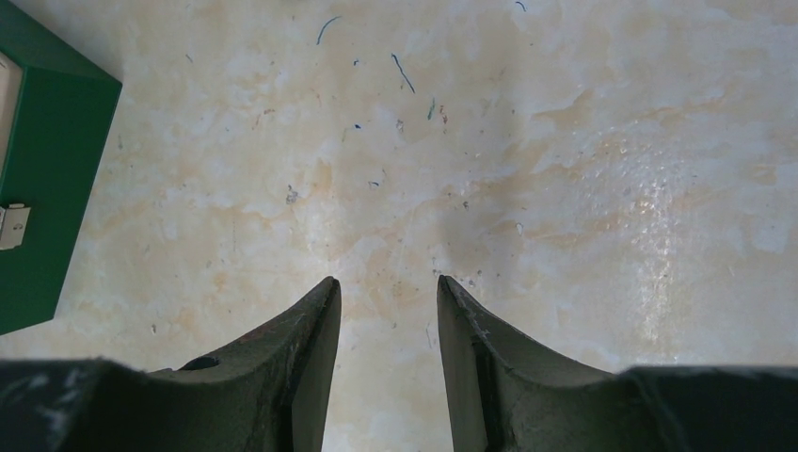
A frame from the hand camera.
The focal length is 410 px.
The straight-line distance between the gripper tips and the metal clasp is 0.29 metres.
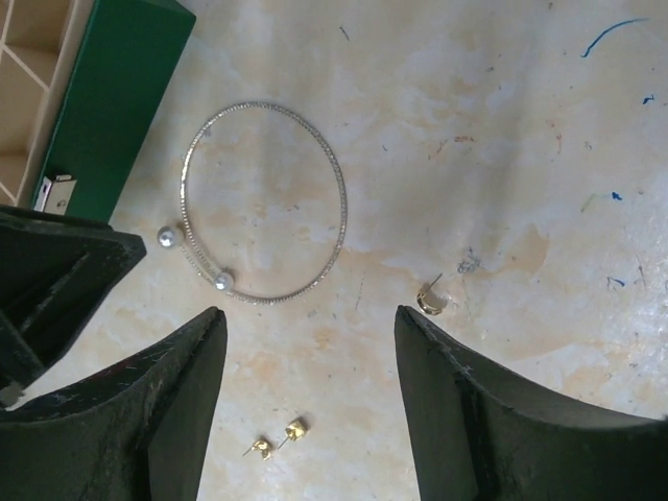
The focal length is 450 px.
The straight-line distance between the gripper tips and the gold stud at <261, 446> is 0.17 metres.
